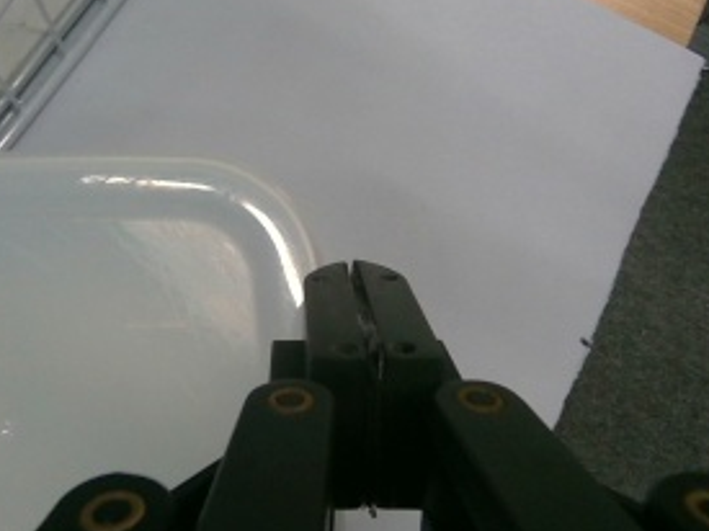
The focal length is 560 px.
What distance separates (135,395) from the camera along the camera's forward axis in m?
0.155

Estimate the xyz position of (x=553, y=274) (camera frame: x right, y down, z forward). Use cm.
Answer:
(6.7, 0.3, 19.7)

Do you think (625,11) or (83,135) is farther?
(625,11)

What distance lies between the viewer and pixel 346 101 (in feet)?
0.664

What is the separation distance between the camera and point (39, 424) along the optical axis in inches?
5.87

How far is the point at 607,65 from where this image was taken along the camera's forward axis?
224 millimetres

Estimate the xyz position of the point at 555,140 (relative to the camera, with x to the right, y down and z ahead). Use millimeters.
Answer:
(72, -45, 211)

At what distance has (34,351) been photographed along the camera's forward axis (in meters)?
0.155

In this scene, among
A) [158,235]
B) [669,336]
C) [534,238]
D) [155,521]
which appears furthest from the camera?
[669,336]

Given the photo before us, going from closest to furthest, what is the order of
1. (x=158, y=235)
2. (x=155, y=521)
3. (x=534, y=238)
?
(x=155, y=521)
(x=158, y=235)
(x=534, y=238)

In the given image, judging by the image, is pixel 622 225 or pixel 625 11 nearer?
pixel 622 225

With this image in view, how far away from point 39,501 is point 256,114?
0.138 meters

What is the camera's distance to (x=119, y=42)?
193 millimetres

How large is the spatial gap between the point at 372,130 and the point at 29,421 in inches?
5.66

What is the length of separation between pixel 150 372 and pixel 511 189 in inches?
5.34

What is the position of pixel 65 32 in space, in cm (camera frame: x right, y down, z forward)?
(-9.9, -8.0, 18.5)

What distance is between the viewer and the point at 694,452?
0.907 meters

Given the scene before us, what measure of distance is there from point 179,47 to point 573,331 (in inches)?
6.60

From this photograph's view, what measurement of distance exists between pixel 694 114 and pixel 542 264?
106.2 cm

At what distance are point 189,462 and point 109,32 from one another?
0.492 ft

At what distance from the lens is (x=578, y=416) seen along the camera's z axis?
88.9 centimetres

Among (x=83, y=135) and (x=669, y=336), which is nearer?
(x=83, y=135)

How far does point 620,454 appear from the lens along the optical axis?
2.901 feet
